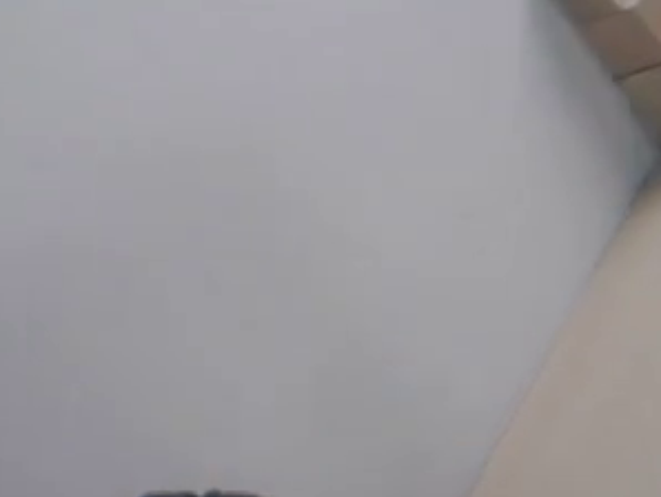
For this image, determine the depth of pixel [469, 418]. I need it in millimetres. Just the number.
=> 842
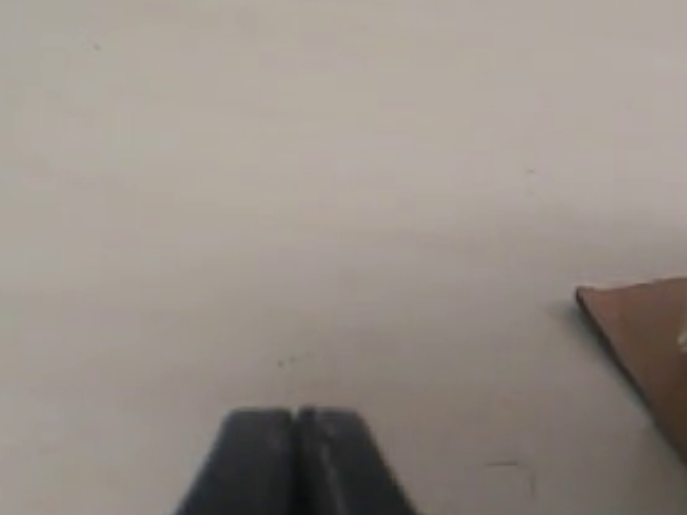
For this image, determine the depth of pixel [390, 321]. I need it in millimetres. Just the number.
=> 390
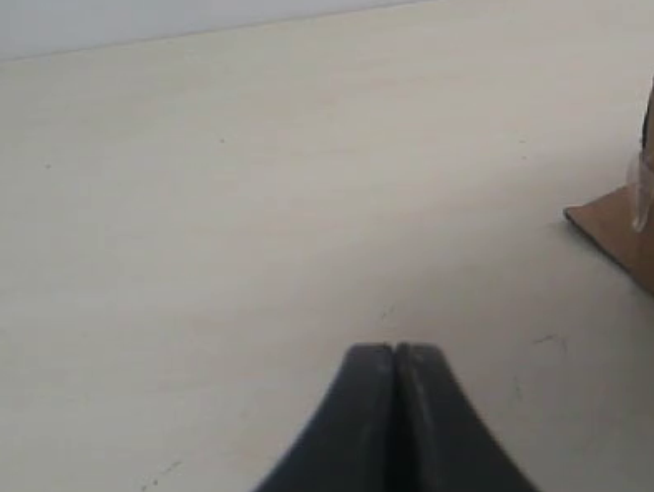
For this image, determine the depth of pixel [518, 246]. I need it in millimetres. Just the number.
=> 386
